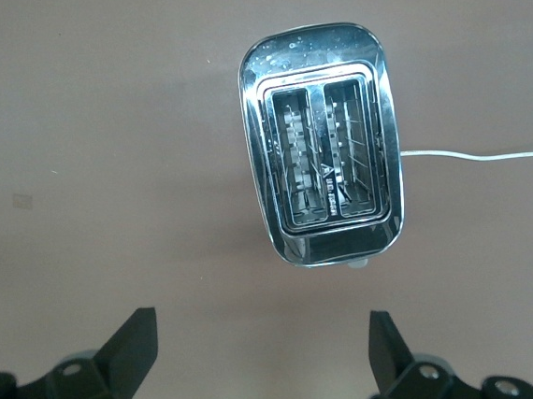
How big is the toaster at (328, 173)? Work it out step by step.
Real size ≈ 24.7 cm
Endpoints: (304, 27), (343, 262)
Apparent size = √((343 − 304)² + (262 − 27)²) = 238 px
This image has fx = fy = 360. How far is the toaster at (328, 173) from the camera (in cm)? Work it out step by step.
Depth = focal length × real size / apparent size = 360 × 24.7 / 238 = 37.4 cm
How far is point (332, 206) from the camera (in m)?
0.385
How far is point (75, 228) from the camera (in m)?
0.572
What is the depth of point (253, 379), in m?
0.632
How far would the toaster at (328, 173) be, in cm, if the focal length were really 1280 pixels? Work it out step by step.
Depth = focal length × real size / apparent size = 1280 × 24.7 / 238 = 132.8 cm
